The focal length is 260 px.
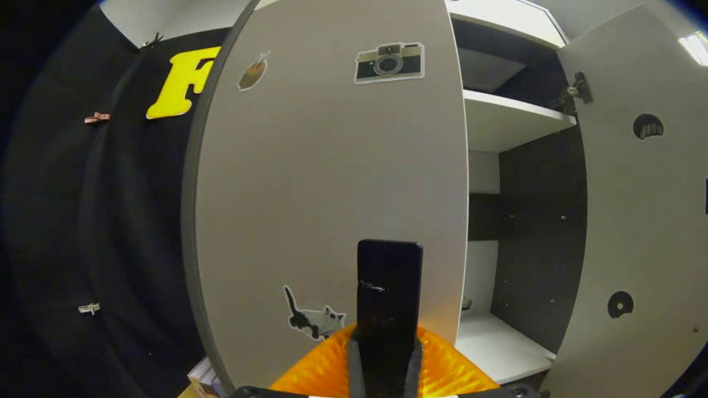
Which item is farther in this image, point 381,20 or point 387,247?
point 381,20

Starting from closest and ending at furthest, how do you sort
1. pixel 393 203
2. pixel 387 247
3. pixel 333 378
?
pixel 333 378 → pixel 387 247 → pixel 393 203

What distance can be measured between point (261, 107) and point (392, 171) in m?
0.11

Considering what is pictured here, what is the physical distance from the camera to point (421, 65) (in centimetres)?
15.5

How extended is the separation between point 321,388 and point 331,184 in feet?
0.42

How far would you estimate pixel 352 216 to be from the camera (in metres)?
0.16

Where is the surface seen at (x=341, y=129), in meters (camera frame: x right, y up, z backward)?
(-0.009, 0.052, -0.164)

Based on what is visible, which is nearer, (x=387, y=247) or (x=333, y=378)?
(x=333, y=378)

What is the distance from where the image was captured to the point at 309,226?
160 mm

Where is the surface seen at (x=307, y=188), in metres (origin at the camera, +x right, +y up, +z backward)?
(-0.030, 0.008, -0.163)

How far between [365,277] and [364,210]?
5.2 cm

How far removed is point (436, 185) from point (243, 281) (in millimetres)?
152

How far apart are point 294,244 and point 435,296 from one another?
0.10 meters

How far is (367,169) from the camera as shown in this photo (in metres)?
0.16

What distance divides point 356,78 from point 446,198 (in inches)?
4.45

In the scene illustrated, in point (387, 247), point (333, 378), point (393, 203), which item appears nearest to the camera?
point (333, 378)

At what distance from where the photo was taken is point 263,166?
17.0cm

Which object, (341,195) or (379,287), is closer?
(379,287)

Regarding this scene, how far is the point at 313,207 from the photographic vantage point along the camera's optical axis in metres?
0.16

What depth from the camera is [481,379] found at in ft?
0.22

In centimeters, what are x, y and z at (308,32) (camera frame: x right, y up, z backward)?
(-4.4, 16.5, -18.0)

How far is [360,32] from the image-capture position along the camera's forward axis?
172mm

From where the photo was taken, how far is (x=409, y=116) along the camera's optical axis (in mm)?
155
